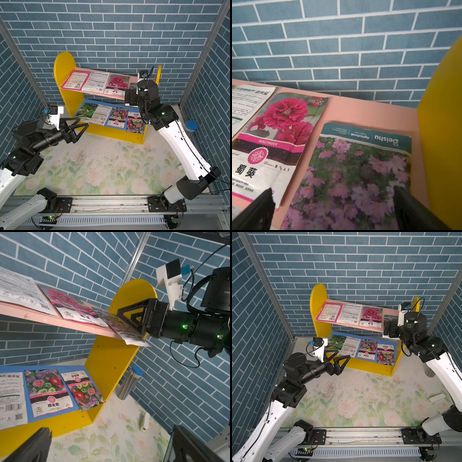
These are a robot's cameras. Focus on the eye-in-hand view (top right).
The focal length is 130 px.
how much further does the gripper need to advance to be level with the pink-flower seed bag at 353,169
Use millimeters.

44

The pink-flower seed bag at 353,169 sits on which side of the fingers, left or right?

right

